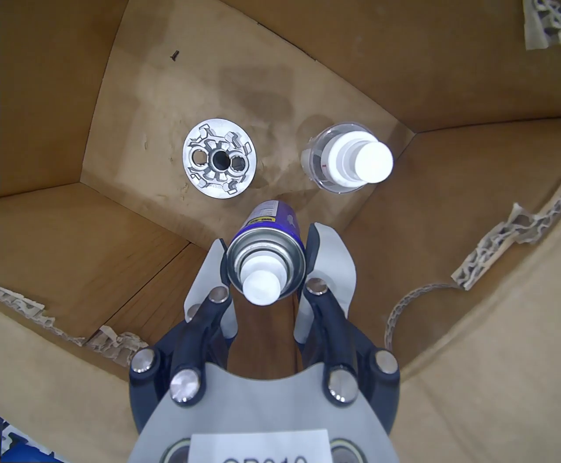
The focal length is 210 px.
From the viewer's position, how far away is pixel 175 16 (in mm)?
174

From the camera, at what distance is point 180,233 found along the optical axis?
9.81 inches

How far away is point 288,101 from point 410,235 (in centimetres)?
15.8

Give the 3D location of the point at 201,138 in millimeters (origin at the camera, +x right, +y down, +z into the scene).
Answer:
(-60, -70, 160)

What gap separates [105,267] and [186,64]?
0.195m

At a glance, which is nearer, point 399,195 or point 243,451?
point 243,451

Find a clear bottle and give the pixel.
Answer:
(350, 158)

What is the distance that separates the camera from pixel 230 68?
18.8cm

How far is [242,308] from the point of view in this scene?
20.9cm

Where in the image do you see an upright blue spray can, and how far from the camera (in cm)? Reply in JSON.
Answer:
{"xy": [272, 226], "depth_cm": 10.7}

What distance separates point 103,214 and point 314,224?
0.742 ft

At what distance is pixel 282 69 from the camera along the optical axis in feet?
0.613

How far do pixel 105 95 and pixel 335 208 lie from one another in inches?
10.36

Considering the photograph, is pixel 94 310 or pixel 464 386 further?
pixel 94 310

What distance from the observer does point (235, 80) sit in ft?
0.628

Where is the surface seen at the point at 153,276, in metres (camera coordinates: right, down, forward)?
(-0.112, 0.041, 0.188)

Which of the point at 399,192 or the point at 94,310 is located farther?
the point at 399,192

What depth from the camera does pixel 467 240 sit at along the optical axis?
107 mm

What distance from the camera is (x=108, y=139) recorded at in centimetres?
21.4

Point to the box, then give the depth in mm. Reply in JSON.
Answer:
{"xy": [66, 87], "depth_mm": 158}
